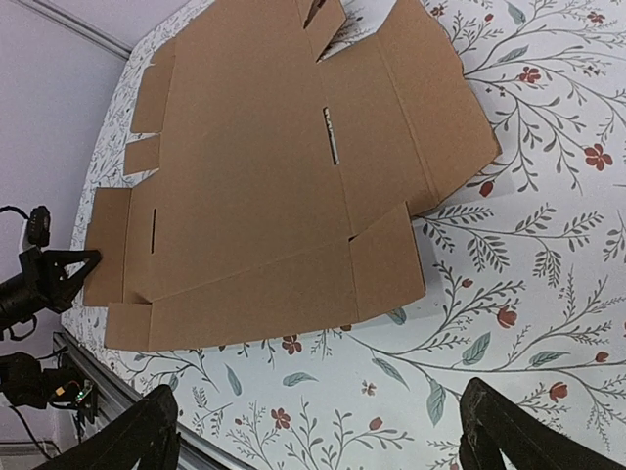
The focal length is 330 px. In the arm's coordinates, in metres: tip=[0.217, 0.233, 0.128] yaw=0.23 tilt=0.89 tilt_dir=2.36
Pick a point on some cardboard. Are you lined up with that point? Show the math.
Cardboard: pixel (268, 229)
Where the gripper would land if lowered straight down: (423, 361)
Error right in the picture ≈ -0.122 m
Error up in the picture ≈ 0.107 m
Picture right, in the arm's axes = (cos(yaw), sin(yaw)) = (cos(0.23), sin(0.23)) = (0.974, 0.228)
Picture up, in the arm's axes = (-sin(yaw), cos(yaw)) = (-0.228, 0.974)
Move = error right · picture right + error up · picture up = -0.122 · (0.974, 0.228) + 0.107 · (-0.228, 0.974) = (-0.143, 0.076) m
New position = tip + move = (0.217, 0.233) + (-0.143, 0.076) = (0.074, 0.309) m
Distance to move = √((-0.143)² + 0.076²) = 0.162 m
Lined up (within 0.02 m)? 0.162 ≥ 0.02, so no
